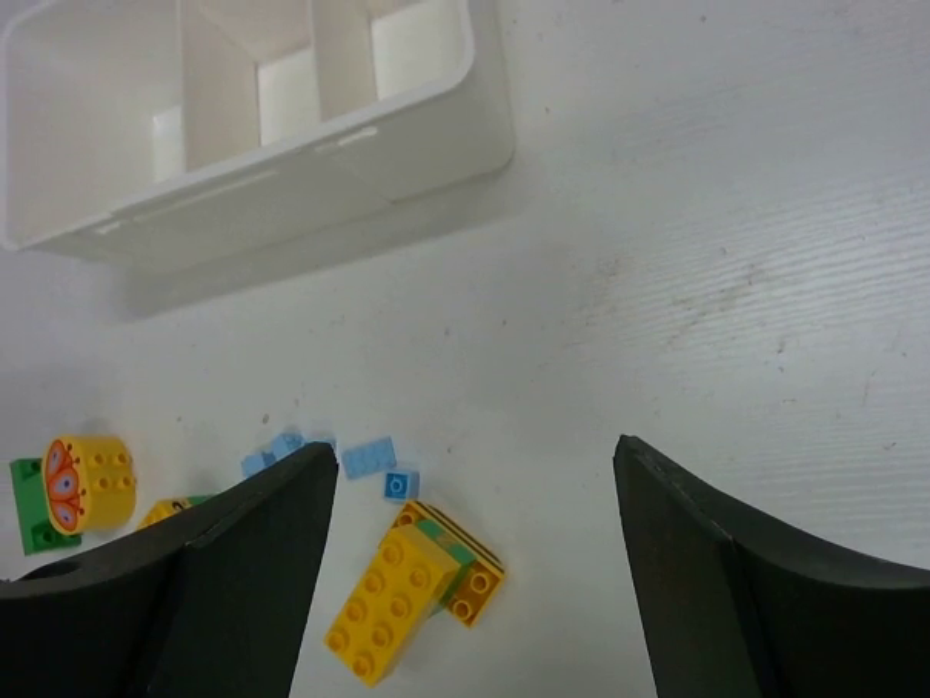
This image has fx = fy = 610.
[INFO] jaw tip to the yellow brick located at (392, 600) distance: 0.142 meters
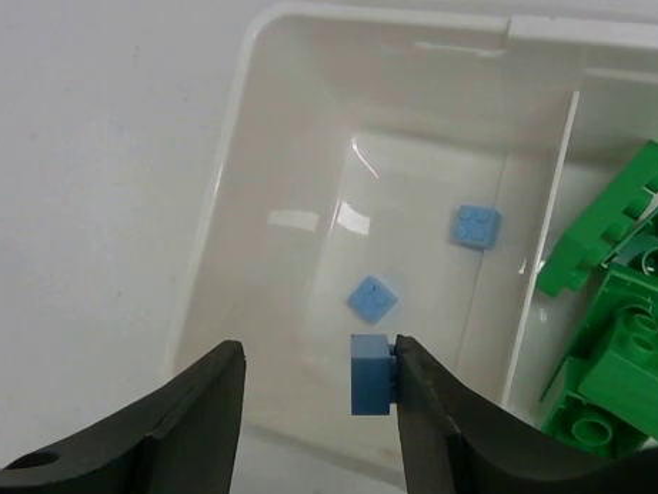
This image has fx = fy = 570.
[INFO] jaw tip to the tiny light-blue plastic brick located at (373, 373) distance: 0.016 meters
